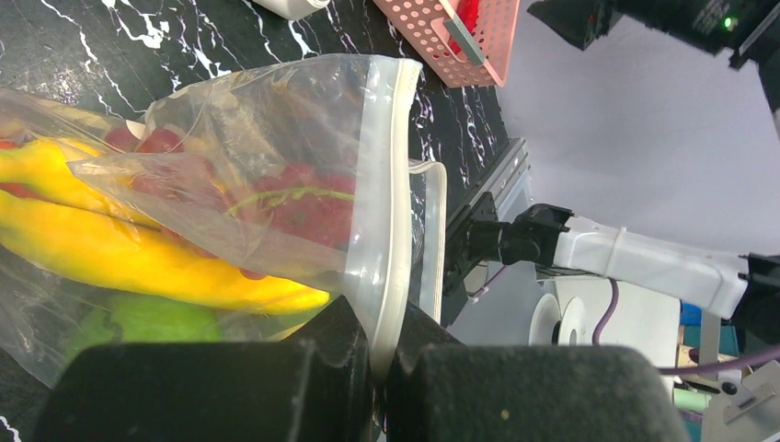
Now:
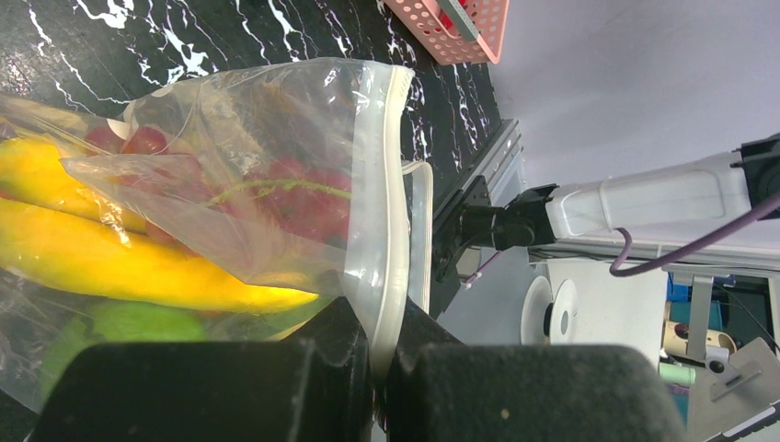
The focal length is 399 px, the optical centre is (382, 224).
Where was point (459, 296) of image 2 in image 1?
[466, 310]
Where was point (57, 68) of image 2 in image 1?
[100, 83]
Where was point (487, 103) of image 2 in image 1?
[495, 122]
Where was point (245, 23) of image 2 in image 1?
[267, 44]
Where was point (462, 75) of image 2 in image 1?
[469, 94]
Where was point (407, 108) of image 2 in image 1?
[417, 123]
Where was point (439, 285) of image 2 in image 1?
[445, 299]
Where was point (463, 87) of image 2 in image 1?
[470, 107]
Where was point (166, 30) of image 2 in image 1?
[196, 50]
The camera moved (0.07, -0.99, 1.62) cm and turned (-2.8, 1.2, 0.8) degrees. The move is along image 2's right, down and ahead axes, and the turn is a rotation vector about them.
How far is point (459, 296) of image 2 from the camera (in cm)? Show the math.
Same point in image 1: (466, 310)
Lens distortion: small
Without the rotation = (466, 310) rotated by (2.8, -1.2, -0.8) degrees = (458, 288)
Disparity in y = 288 − 296 = -8 px, too small to triangulate
Estimated depth ≈ 64.0 cm
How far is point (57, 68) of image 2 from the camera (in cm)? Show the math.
Same point in image 1: (100, 83)
Lens distortion: small
Without the rotation = (100, 83) rotated by (2.8, -1.2, -0.8) degrees = (80, 62)
Disparity in x = 80 − 57 = 23 px
Pixels from centre = 80 − 382 = -302 px
Depth = (focal length × move right − pixels from centre × move ahead) / disparity = (399 × 0.07 − (-302) × 1.62) / 23 = (27.93 − (-489.24)) / 23 = 517.17 / 23 = 22.5 cm
